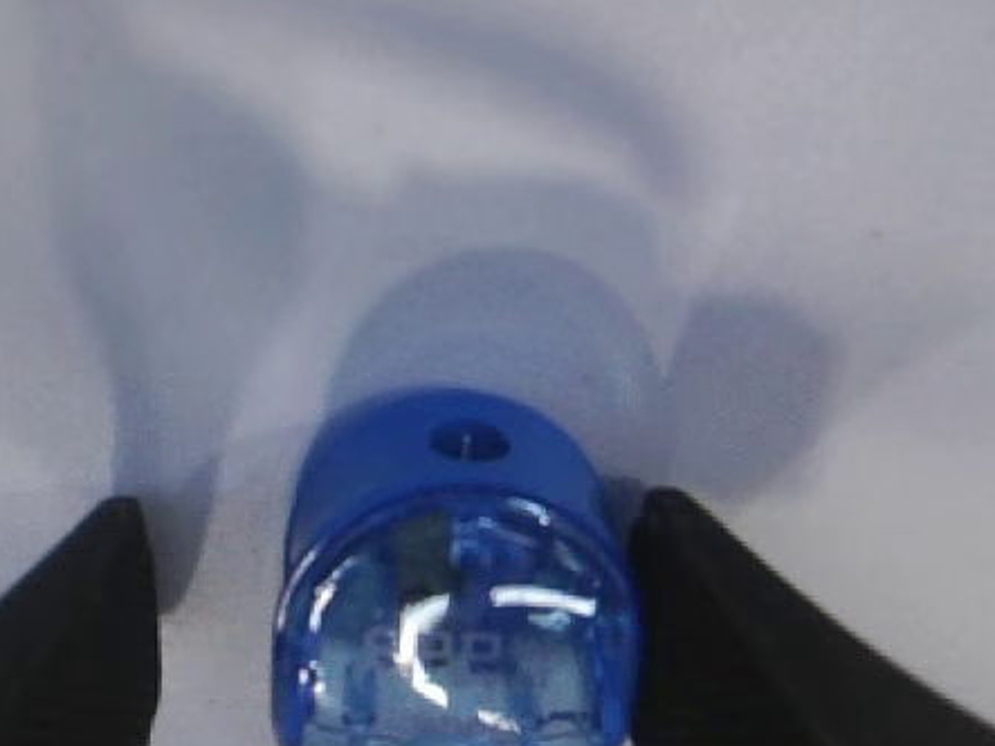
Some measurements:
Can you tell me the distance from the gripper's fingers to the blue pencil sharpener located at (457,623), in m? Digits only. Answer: 0.017
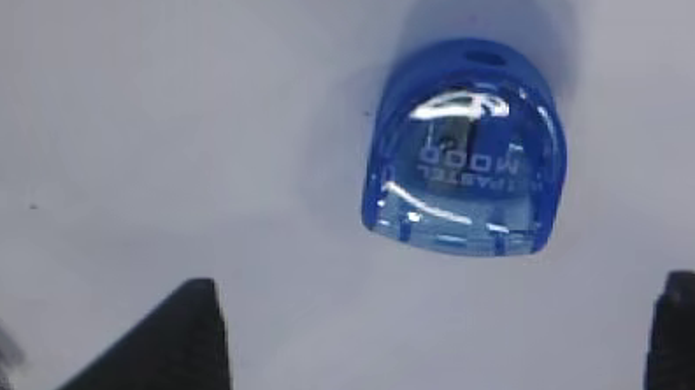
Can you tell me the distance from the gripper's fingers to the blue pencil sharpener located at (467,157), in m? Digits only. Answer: 0.039
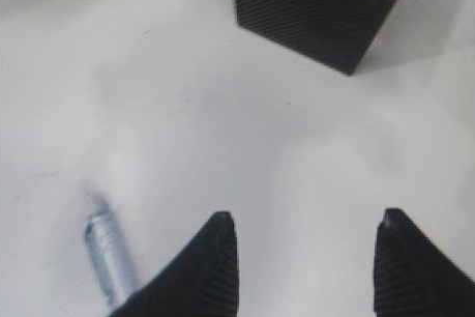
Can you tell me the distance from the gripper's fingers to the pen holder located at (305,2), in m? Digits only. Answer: 0.126
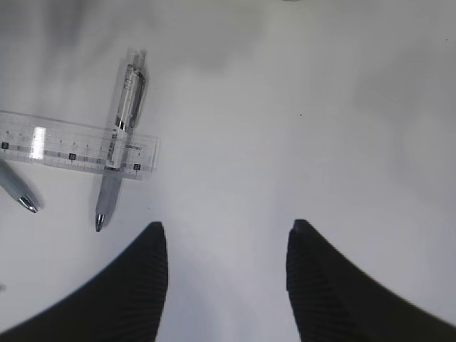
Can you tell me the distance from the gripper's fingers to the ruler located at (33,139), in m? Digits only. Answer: 0.221
